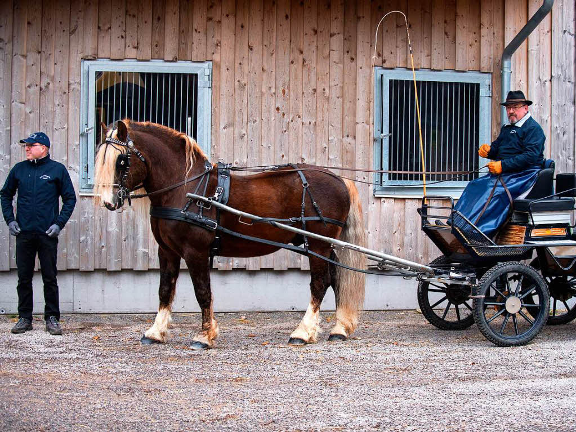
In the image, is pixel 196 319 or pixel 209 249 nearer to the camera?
pixel 209 249

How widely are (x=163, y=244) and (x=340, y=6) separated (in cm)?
398

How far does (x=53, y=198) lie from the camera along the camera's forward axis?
7122 mm

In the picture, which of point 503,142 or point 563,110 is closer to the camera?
point 503,142

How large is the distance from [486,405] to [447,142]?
16.3 feet

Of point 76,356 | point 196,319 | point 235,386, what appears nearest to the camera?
point 235,386

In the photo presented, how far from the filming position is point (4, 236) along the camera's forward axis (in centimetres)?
822

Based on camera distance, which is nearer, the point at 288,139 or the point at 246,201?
the point at 246,201

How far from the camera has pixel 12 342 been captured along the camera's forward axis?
6.63 m

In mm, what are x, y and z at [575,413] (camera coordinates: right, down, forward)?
(1780, 1219, 4335)

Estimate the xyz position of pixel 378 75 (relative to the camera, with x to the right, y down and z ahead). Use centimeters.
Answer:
(113, -175, 874)

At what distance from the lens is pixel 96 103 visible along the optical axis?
836cm

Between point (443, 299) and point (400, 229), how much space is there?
170cm

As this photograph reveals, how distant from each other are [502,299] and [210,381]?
10.0ft

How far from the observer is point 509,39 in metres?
8.93

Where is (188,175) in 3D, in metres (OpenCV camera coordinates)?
(-0.92, -0.38, 6.50)

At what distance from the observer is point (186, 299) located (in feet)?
28.0

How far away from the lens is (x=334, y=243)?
6.46 meters

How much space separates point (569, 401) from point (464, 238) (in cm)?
215

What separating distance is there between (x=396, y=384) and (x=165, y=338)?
253 centimetres

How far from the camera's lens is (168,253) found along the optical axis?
668cm

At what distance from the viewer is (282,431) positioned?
3.95m

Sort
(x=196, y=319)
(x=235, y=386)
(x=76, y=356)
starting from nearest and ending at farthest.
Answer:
(x=235, y=386) < (x=76, y=356) < (x=196, y=319)
